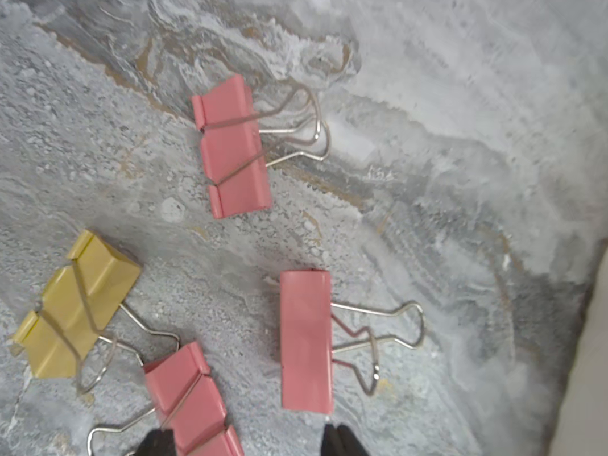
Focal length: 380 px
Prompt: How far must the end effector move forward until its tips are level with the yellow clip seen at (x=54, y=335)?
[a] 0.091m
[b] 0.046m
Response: [b] 0.046m

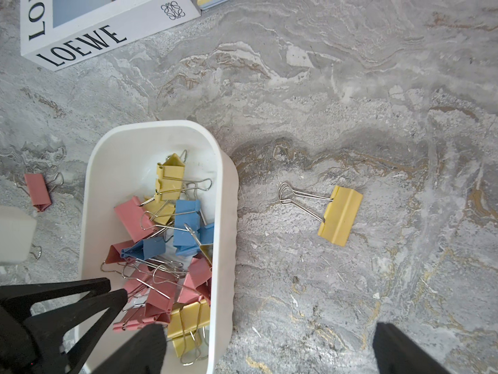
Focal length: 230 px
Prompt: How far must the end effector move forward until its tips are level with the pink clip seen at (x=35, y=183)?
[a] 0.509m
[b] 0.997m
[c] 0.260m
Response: [c] 0.260m

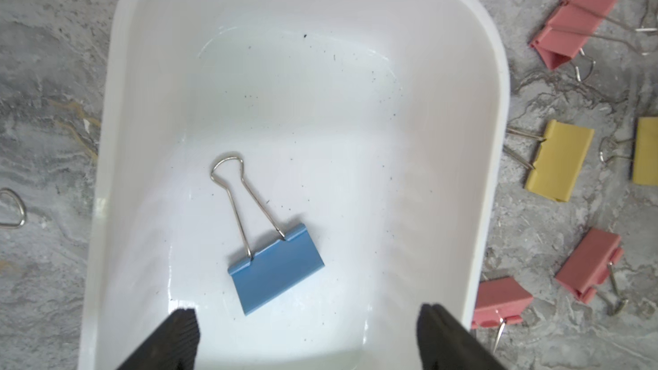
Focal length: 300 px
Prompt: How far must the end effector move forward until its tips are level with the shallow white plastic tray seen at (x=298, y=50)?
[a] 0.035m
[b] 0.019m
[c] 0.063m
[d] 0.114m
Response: [d] 0.114m

